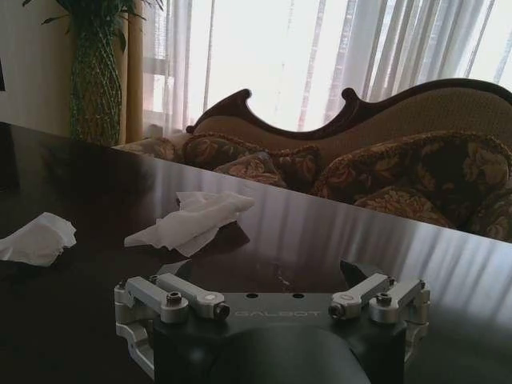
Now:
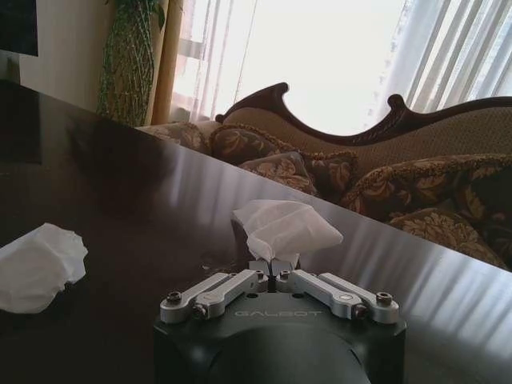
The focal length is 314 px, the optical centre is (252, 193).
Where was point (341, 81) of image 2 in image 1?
[300, 81]
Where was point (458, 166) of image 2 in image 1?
[408, 146]
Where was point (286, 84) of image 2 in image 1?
[247, 90]
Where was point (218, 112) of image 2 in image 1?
[188, 124]
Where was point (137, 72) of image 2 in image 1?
[105, 95]
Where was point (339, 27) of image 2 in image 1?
[292, 31]
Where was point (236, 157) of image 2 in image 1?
[209, 163]
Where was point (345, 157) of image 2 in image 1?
[309, 150]
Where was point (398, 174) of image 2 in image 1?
[358, 159]
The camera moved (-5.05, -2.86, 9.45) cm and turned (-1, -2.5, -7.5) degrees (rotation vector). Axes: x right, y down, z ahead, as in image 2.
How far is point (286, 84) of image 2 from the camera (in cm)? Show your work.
Match in image 1: (247, 90)
Lens distortion: small
Corrected for the turn = (247, 90) rotated by (1, 2.5, 7.5) degrees = (275, 85)
Parallax in x = 275 - 286 = -11 px
Pixels from centre = 275 - 252 = 23 px
Depth = (focal length * move right - pixels from centre * move ahead) / parallax = (314 * (-5.05) - 23 * 9.45) / (-11) = (-1585.7 - 217.35) / (-11) = -1803.05 / (-11) = 163.9 cm
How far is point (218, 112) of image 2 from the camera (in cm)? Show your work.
Match in image 1: (188, 124)
Lens distortion: small
Corrected for the turn = (188, 124) rotated by (1, 2.5, 7.5) degrees = (212, 112)
Parallax in x = 212 - 218 = -6 px, too small to triangulate
Depth by eye ~ 245.9 cm
